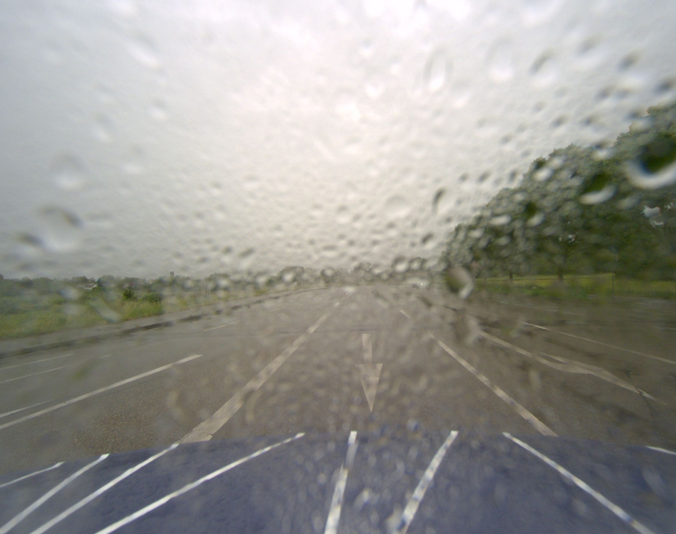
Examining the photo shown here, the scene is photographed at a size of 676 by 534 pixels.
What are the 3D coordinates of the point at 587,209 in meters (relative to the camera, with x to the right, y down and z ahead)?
(15.19, -3.47, 17.43)

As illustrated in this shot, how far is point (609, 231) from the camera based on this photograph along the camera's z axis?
21.1 metres

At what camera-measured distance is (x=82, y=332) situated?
11.4 metres

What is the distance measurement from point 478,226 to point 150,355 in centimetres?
3580

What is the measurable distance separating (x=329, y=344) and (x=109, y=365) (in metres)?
5.01

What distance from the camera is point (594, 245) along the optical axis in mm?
21539

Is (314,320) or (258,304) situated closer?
(314,320)

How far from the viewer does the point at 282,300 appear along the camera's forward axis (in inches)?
1000

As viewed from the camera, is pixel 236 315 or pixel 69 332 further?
pixel 236 315

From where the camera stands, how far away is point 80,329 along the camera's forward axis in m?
11.7

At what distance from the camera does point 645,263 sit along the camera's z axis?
48750mm

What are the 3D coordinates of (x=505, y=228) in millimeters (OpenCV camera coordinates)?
(15370, -3504, 26700)

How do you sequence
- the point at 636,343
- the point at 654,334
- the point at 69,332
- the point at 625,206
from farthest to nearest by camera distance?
the point at 625,206 → the point at 69,332 → the point at 654,334 → the point at 636,343

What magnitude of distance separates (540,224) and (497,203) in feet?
43.3

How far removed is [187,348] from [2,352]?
5.21 m

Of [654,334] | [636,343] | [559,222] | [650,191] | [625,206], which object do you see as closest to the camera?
[636,343]

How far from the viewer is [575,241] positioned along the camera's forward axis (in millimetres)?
25482

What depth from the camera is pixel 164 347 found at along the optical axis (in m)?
8.58

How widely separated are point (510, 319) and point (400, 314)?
4250 mm

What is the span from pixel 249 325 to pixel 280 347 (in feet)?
16.3

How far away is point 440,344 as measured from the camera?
6.96 meters

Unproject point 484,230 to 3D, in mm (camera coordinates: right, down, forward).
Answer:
(16985, -4145, 33660)

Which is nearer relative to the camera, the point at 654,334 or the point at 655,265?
the point at 654,334
